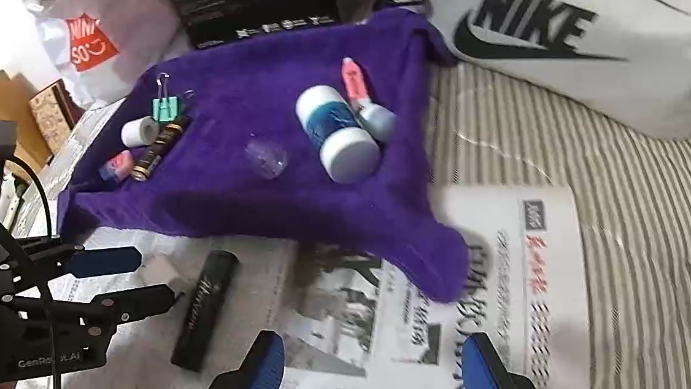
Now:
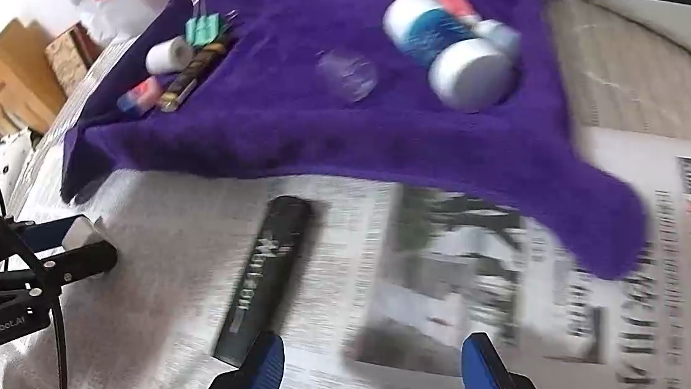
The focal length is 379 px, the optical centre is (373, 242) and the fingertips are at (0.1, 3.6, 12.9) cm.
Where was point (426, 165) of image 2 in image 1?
[314, 227]
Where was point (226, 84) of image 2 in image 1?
[183, 161]
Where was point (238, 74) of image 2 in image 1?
[192, 153]
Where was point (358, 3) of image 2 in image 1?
[288, 85]
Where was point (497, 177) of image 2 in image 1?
[358, 233]
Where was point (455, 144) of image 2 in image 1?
[332, 212]
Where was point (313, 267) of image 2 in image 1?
[237, 300]
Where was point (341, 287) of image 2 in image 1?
[256, 314]
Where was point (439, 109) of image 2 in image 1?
[329, 182]
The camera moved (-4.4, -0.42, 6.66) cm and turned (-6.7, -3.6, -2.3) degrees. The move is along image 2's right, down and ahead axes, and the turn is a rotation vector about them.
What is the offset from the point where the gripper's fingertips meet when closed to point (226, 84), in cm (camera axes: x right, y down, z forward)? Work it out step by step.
Same point in image 1: (183, 161)
Lens distortion: too large to triangulate
Depth: about 23.4 cm
Right of the camera: about -10.3 cm
Down from the camera: about -11.1 cm
Offset = (right, down, depth) - fingertips = (-10.3, -11.1, 23.4) - (0.1, 3.6, 12.9) = (-10.4, -14.7, 10.5) cm
If I closed now, would that point be between the fingertips? no
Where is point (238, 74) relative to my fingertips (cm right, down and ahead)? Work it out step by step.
Same point in image 1: (192, 153)
Lens distortion: too large to triangulate
Depth: about 23.5 cm
Right of the camera: about -9.5 cm
Down from the camera: about -11.8 cm
Offset = (right, down, depth) - fingertips = (-9.5, -11.8, 23.5) - (0.1, 3.6, 12.9) = (-9.6, -15.4, 10.6) cm
If I closed now, would that point be between the fingertips? no
